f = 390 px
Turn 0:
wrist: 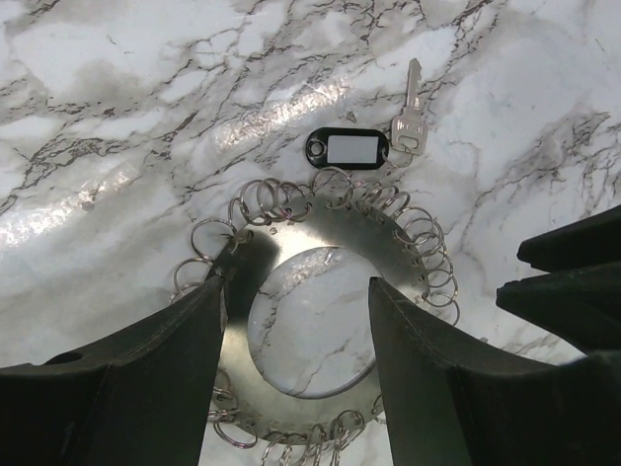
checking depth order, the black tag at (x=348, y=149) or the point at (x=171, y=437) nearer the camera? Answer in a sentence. Of the black tag at (x=348, y=149) and the point at (x=171, y=437), the camera is closer to the point at (x=171, y=437).
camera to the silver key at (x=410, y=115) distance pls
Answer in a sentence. The distance from the camera to the silver key at (x=410, y=115) is 22 cm.
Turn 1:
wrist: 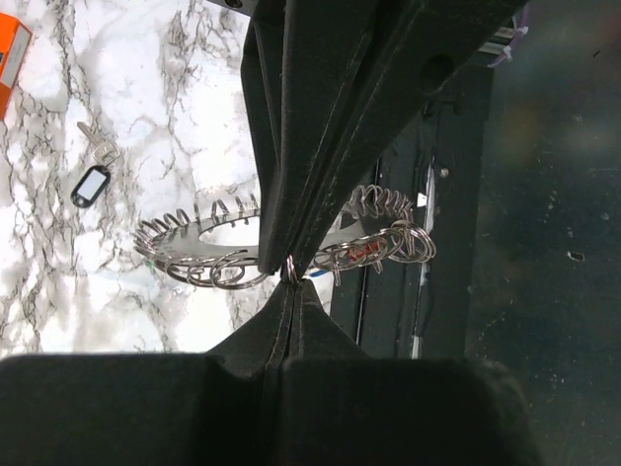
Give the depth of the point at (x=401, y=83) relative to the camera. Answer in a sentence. The camera sees the point at (x=401, y=83) at a depth of 9 cm.
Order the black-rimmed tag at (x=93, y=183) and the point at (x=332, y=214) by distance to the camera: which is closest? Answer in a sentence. Looking at the black-rimmed tag at (x=93, y=183) and the point at (x=332, y=214), the camera sits closer to the point at (x=332, y=214).
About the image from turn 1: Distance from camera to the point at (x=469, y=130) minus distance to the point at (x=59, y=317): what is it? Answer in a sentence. Compared with the point at (x=59, y=317), the point at (x=469, y=130) is farther from the lens by 7 cm.
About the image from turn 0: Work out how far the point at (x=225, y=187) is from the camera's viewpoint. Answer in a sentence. The point at (x=225, y=187) appears at a camera distance of 19 cm.
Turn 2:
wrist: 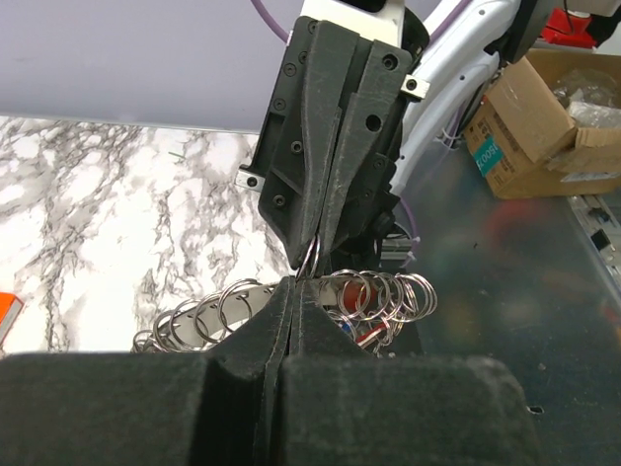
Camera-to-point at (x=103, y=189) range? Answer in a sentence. The distance between the lens and the point at (x=103, y=189) is 60 cm.
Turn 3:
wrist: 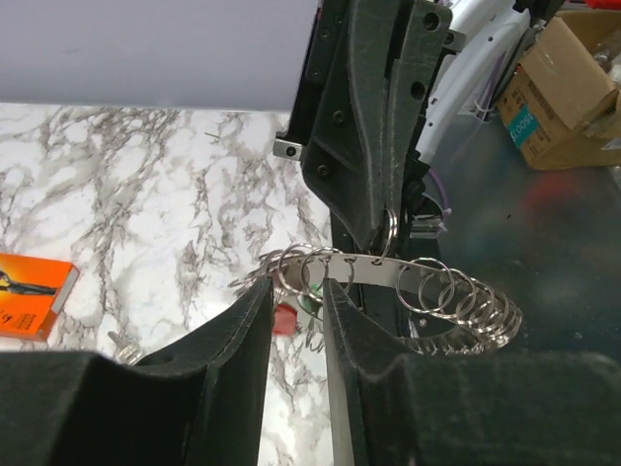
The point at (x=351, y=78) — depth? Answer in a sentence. Along the camera's viewing axis, the point at (x=351, y=78) is 18 cm out.
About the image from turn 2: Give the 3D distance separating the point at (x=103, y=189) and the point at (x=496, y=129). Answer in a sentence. The distance from the point at (x=103, y=189) to the point at (x=496, y=129) is 68 cm.
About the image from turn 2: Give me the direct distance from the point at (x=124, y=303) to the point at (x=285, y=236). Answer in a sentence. The point at (x=124, y=303) and the point at (x=285, y=236) sit about 40 cm from each other.
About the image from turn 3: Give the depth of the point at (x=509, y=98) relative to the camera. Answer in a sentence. The point at (x=509, y=98) lies at roughly 73 cm from the camera.
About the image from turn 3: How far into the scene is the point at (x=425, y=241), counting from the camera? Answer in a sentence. From the lens, the point at (x=425, y=241) is about 59 cm away.
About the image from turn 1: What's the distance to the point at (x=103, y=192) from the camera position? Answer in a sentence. By my estimate, the point at (x=103, y=192) is 40 cm from the camera.
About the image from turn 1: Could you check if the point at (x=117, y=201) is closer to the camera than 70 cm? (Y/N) Y
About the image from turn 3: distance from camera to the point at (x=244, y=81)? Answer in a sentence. The range from the camera to the point at (x=244, y=81) is 74 cm.
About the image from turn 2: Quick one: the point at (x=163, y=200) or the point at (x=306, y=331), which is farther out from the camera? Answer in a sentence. From the camera's viewpoint, the farther of the point at (x=306, y=331) and the point at (x=163, y=200) is the point at (x=163, y=200).
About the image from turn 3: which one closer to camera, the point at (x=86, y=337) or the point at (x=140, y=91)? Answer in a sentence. Between the point at (x=86, y=337) and the point at (x=140, y=91), the lens is nearest to the point at (x=86, y=337).
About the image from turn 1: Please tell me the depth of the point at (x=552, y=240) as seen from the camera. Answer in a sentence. The point at (x=552, y=240) appears at a camera distance of 47 cm.
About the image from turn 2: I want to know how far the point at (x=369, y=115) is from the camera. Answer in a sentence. The range from the camera to the point at (x=369, y=115) is 18 cm.
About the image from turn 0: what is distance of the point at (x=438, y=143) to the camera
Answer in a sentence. The range from the camera to the point at (x=438, y=143) is 23 cm.
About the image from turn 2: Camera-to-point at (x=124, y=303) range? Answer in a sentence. The point at (x=124, y=303) lies at roughly 49 cm from the camera.
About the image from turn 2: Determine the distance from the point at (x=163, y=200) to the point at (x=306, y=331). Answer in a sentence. As the crow flies, the point at (x=163, y=200) to the point at (x=306, y=331) is 57 cm.
